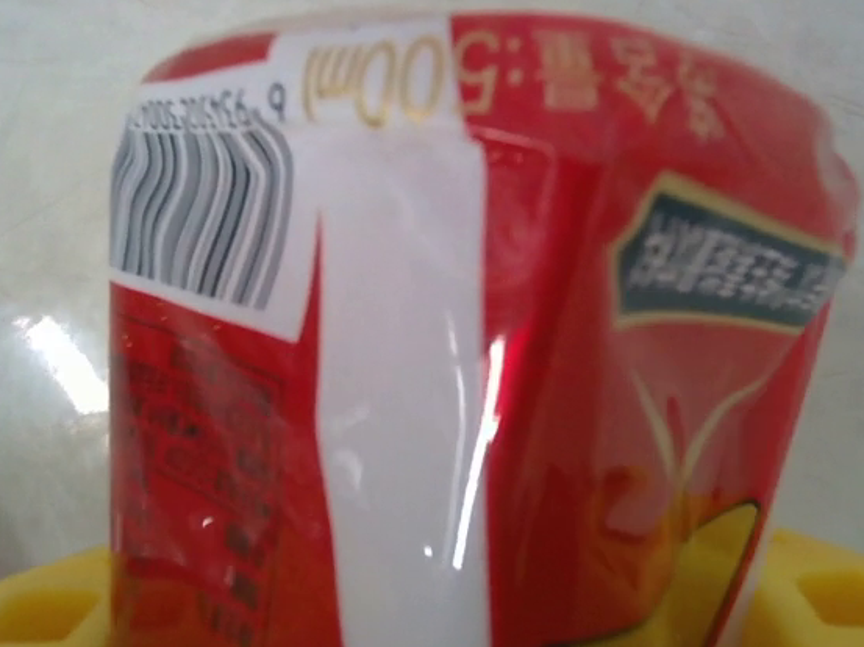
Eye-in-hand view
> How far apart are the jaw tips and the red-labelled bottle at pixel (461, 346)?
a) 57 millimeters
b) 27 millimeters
a) 57 millimeters
